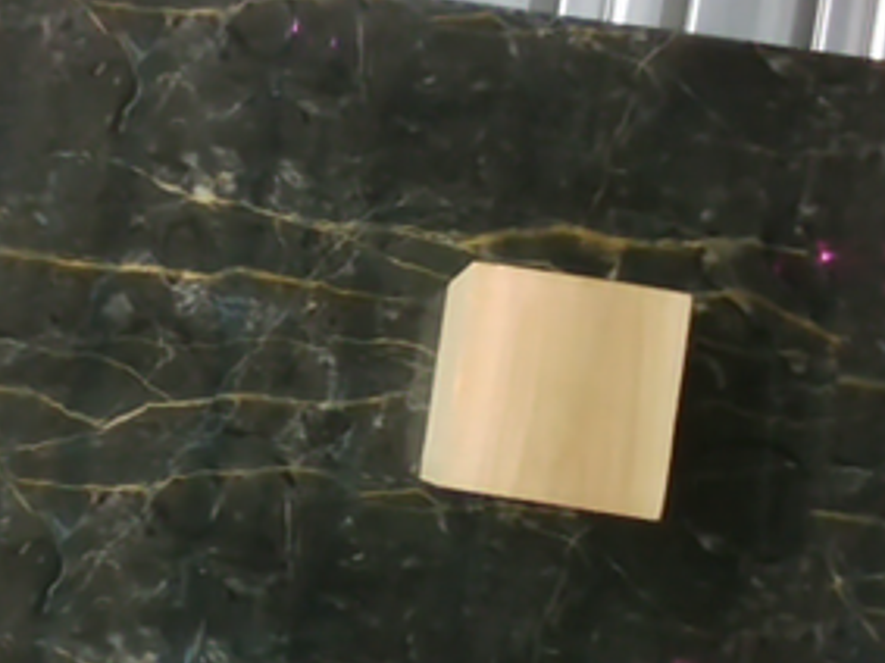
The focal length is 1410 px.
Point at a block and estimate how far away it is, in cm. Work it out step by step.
Location: (564, 345)
Edges: (539, 503), (572, 277)
Apparent span = sqrt((572 - 539)**2 + (503 - 277)**2) = 228 px
Physical span ~ 6.0 cm
Depth = focal length * physical span / apparent span = 1410 * 6.0 / 228 = 37.1 cm
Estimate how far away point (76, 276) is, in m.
0.427
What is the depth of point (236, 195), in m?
0.429
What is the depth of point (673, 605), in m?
0.426
